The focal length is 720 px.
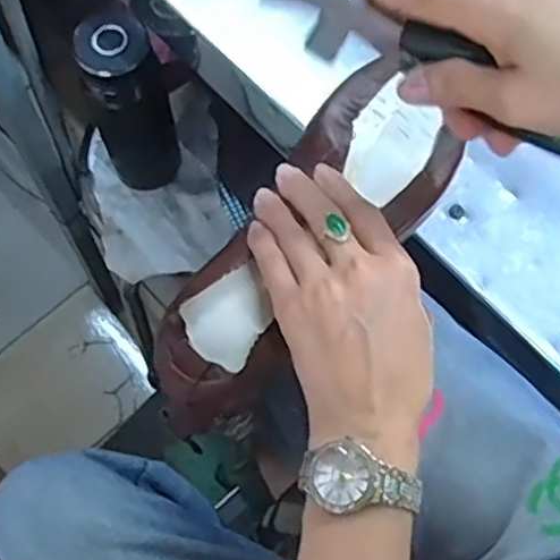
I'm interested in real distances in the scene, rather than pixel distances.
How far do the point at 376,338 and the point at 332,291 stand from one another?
2.9 cm

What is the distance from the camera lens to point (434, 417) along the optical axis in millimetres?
477

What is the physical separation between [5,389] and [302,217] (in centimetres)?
100.2

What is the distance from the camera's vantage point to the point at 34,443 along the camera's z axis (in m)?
1.21

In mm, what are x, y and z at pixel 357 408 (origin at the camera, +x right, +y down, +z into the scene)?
(35, 58, 326)

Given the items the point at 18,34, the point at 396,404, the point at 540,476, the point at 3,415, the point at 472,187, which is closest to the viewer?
the point at 396,404

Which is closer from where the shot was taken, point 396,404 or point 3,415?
point 396,404

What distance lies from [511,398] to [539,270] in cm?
10.1

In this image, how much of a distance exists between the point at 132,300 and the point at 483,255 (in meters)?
0.49

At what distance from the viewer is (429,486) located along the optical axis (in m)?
0.48

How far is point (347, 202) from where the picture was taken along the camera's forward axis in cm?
37.6

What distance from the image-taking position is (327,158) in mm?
401

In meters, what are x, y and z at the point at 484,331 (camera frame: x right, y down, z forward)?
(0.152, 0.038, 0.538)

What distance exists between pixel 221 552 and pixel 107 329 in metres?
0.84

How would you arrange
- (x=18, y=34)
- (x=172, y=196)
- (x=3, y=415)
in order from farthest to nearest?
(x=3, y=415) > (x=172, y=196) > (x=18, y=34)

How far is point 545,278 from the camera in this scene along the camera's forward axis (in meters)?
0.53

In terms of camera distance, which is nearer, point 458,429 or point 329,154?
point 329,154

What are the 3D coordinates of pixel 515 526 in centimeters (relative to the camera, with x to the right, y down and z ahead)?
(15.0, 15.7, 46.5)

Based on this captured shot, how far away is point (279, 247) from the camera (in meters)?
0.36

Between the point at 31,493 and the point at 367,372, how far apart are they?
259 mm

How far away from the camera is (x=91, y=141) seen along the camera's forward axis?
841 mm

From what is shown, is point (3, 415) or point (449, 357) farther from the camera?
point (3, 415)

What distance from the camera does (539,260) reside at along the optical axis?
52.8cm
